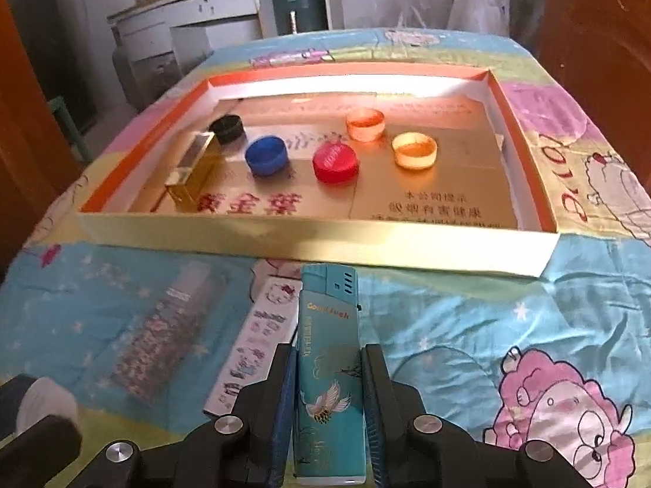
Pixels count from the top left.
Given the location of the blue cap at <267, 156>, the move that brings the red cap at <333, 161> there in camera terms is 4.6 cm left, 0.9 cm up and 1.4 cm forward.
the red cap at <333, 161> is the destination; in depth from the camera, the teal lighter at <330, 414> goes farther
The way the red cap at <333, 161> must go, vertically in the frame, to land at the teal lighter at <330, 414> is down.
